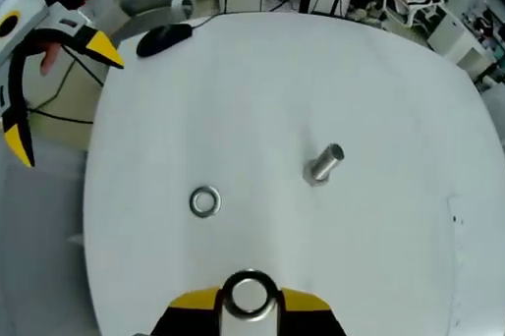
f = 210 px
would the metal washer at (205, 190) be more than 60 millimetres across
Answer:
No.
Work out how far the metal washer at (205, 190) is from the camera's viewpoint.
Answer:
About 0.228 metres from the camera.
